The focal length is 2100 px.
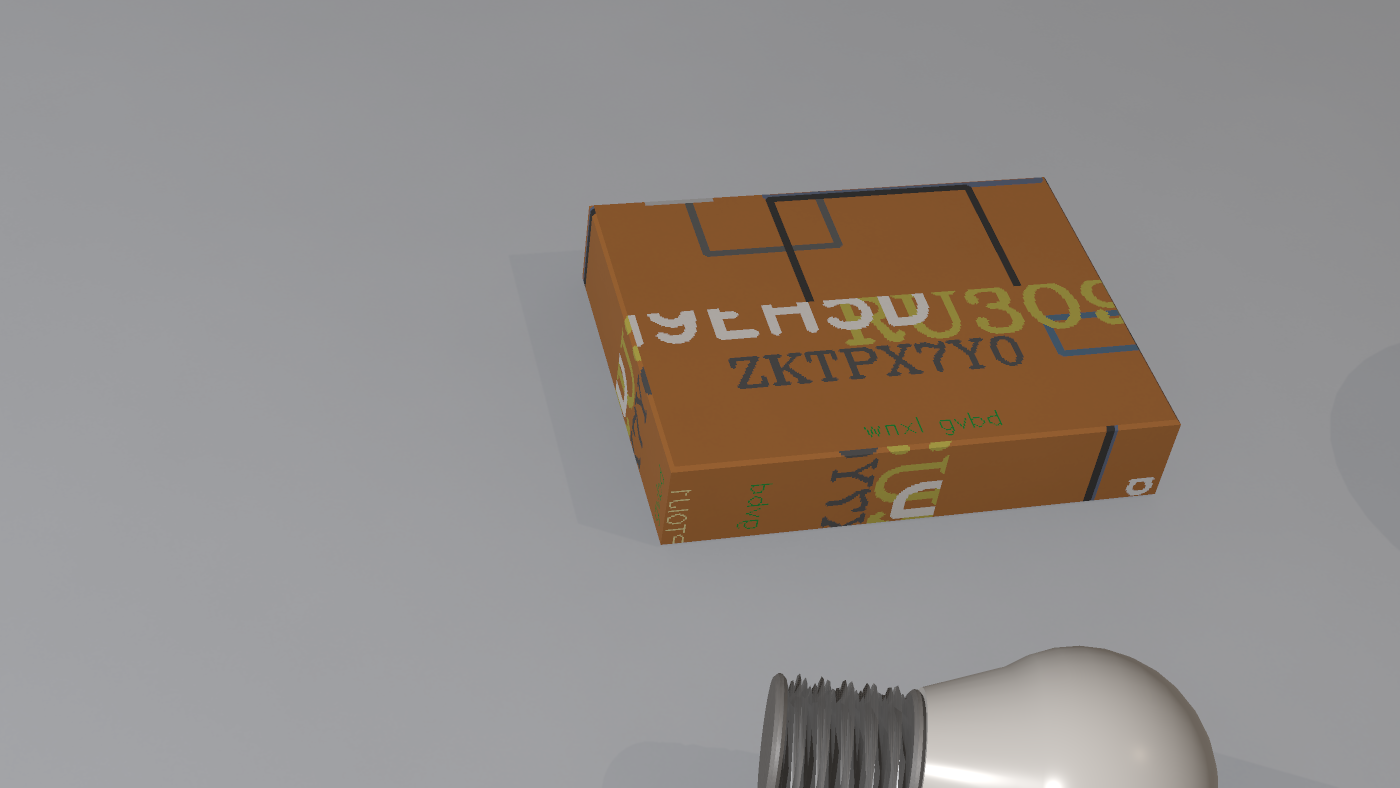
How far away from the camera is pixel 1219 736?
0.408 m

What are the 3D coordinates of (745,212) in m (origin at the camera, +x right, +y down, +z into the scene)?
(0.010, -0.041, 0.473)

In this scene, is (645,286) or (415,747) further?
(645,286)

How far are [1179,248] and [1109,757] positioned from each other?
0.204 m

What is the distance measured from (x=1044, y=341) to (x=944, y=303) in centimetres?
2.3

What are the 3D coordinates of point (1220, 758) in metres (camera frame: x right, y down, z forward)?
(0.100, 0.070, 0.404)

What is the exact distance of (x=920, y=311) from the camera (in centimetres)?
45.4

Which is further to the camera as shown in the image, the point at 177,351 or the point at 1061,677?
the point at 177,351

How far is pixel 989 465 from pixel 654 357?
0.073 m

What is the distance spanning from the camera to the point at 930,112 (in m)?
0.548

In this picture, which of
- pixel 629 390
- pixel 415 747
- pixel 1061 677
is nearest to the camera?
pixel 1061 677

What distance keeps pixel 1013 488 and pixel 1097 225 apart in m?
0.106

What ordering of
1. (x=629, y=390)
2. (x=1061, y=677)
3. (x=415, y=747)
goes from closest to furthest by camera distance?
(x=1061, y=677) < (x=415, y=747) < (x=629, y=390)

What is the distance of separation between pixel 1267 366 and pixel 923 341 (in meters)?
0.094

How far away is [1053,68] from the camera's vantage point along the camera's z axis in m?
0.569

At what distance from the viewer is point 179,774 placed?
0.376 m

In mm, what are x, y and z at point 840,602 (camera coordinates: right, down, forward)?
(28, 42, 422)

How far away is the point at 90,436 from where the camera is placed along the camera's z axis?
0.432m

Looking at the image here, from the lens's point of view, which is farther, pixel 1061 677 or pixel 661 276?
pixel 661 276

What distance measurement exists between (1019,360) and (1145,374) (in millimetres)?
27

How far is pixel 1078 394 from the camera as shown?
0.441 m

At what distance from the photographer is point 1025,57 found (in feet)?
1.874

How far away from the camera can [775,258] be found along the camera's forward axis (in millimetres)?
462
